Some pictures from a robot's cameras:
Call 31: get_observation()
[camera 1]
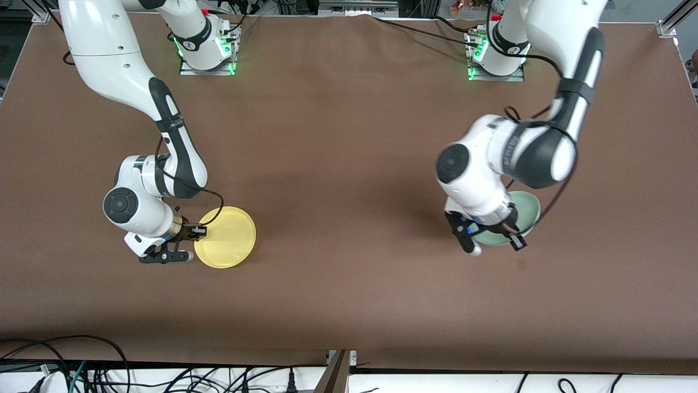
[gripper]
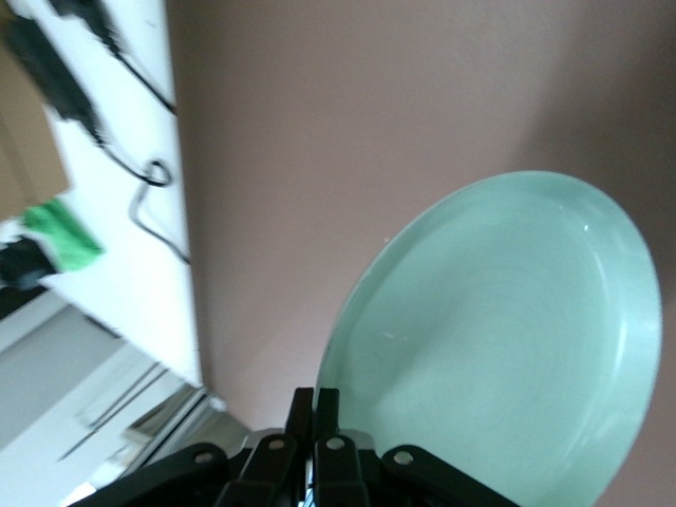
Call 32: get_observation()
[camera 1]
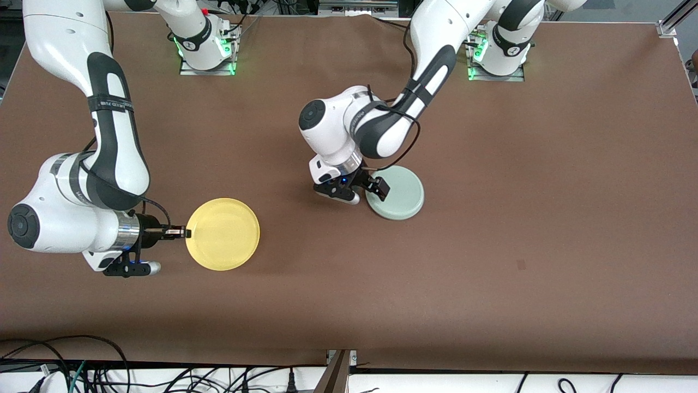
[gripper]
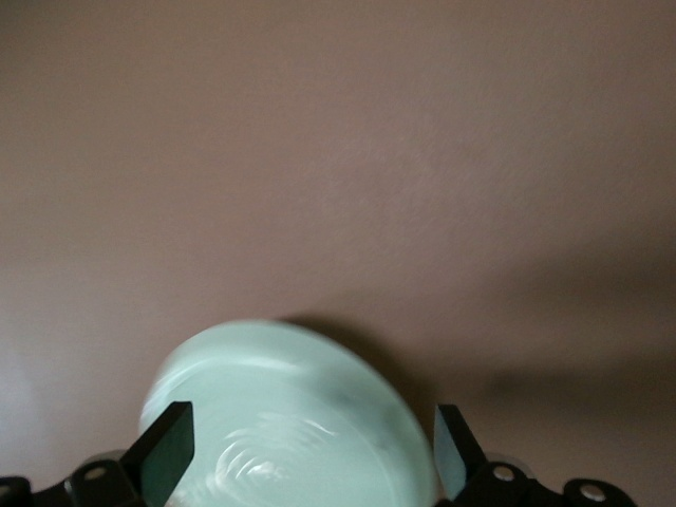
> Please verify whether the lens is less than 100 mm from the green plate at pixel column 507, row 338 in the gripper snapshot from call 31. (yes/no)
No
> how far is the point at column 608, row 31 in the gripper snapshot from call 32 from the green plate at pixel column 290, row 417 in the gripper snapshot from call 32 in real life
About 251 mm
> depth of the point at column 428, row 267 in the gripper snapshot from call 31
About 166 mm
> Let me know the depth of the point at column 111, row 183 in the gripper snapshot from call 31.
About 558 mm
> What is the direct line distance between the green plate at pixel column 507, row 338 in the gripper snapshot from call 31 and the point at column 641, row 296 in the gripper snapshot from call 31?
About 71 mm
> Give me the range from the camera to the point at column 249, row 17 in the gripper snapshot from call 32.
About 246 mm
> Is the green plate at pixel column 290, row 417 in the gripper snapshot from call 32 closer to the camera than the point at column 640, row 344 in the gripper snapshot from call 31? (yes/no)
No
